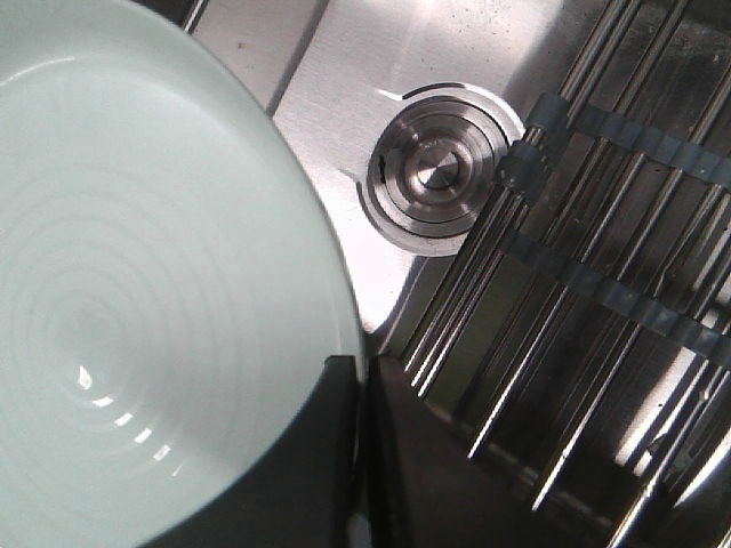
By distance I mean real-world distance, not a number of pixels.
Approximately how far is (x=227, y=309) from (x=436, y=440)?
0.224ft

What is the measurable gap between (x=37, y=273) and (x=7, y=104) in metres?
0.04

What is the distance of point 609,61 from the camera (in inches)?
13.64

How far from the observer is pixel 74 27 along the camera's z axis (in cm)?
13.3

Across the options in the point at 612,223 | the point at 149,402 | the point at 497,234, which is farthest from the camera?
the point at 612,223

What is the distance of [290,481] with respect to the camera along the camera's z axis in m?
0.07

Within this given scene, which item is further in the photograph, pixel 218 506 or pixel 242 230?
pixel 242 230

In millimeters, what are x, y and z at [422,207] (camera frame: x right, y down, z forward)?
(43, -37, 433)

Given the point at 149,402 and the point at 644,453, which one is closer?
the point at 149,402

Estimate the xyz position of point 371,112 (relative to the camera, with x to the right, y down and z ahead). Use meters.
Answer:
(0.005, -0.116, 0.456)

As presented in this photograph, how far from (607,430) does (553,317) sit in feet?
0.27

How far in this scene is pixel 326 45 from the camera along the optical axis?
1.563ft

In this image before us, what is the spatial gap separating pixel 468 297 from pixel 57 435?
0.15 metres

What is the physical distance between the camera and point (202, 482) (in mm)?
140

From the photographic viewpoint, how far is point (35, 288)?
0.15 m

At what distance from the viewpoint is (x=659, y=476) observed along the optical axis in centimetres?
36.7

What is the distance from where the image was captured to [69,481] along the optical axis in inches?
6.01

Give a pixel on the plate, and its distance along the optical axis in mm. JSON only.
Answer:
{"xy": [138, 287], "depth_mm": 143}
